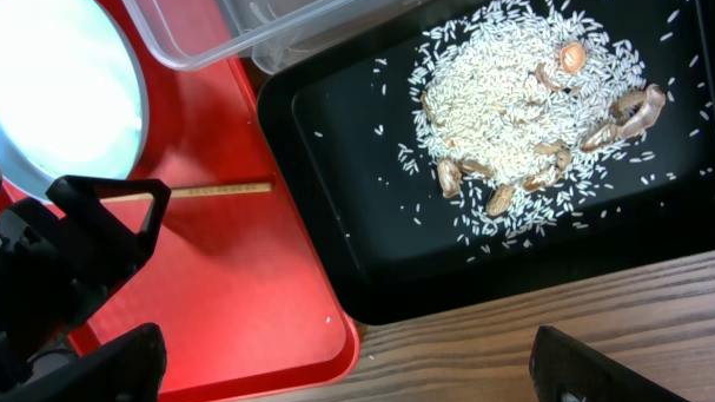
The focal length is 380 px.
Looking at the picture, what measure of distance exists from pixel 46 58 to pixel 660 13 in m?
0.427

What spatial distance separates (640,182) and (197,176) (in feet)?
1.046

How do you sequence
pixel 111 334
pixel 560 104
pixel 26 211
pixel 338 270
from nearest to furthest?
pixel 26 211
pixel 560 104
pixel 338 270
pixel 111 334

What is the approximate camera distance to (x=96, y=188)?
218 millimetres

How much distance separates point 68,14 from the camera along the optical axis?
280 millimetres

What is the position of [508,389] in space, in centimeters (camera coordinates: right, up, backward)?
(12.4, -15.5, -31.5)

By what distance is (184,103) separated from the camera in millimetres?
291

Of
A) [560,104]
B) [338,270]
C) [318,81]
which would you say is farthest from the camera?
[338,270]

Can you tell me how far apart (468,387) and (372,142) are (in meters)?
0.220

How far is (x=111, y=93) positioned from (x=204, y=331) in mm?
224

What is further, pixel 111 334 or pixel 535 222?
pixel 111 334

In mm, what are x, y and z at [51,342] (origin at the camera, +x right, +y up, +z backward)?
(-161, -74, -194)

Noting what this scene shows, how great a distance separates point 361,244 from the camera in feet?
0.984

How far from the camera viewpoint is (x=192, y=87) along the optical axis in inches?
11.28

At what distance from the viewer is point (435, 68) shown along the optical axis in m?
0.250

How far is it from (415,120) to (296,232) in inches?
5.03

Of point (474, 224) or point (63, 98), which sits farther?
point (63, 98)

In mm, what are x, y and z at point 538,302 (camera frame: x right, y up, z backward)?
(135, -76, -287)

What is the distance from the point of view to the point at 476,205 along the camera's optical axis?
0.895ft

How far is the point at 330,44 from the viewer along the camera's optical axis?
0.843 ft

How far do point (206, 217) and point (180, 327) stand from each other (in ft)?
0.408

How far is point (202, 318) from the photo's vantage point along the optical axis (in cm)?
35.3
